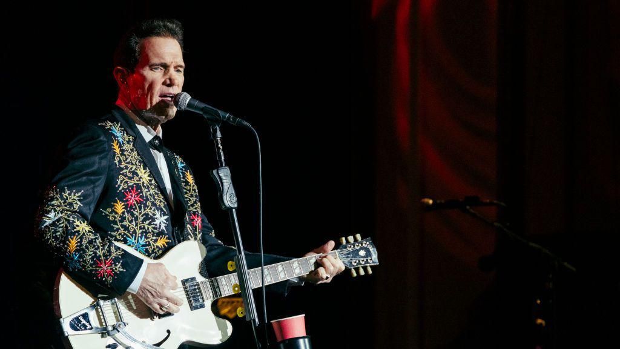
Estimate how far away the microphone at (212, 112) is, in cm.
732.9
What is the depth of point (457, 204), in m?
7.860
